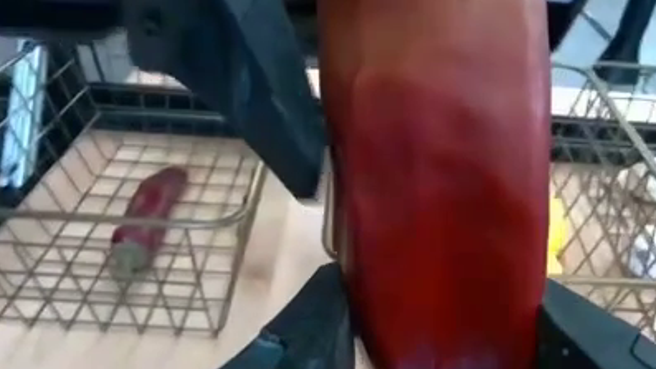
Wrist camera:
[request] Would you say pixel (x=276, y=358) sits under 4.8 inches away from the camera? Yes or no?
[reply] Yes
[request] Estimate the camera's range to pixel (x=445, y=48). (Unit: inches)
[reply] 3.1 inches
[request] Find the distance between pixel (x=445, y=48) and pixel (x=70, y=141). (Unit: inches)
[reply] 22.6 inches
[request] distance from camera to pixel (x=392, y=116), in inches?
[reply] 3.2 inches
